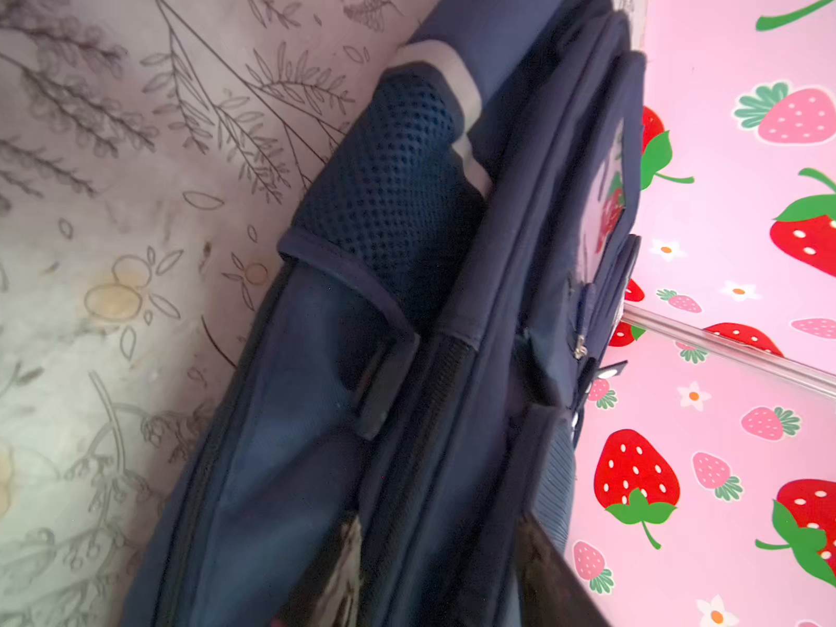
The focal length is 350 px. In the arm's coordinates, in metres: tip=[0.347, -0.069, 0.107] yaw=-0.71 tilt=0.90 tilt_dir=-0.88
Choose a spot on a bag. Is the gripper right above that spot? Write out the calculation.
Bag: pixel (383, 455)
Going straight down, the gripper lands at: (401, 499)
Gap right in the image ≈ 0.006 m, ignoring height (the point only appears left of the landing spot because of the viewpoint)
Gap up in the image ≈ 0.000 m
Image right, in the arm's axes = (cos(yaw), sin(yaw)) = (cos(-0.71), sin(-0.71)) = (0.758, -0.652)
Image up, in the arm's axes = (-sin(yaw), cos(yaw)) = (0.652, 0.758)
Move = gap right * image right + gap up * image up = 0.006 * (0.758, -0.652) + 0.000 * (0.652, 0.758) = (0.005, -0.004) m
Target = tip + move = (0.347, -0.069) + (0.005, -0.004) = (0.352, -0.073) m
Distance to move = sqrt(0.005^2 + (-0.004)^2) = 0.006 m
Lined up (within 0.02 m)? 0.006 < 0.02, so yes
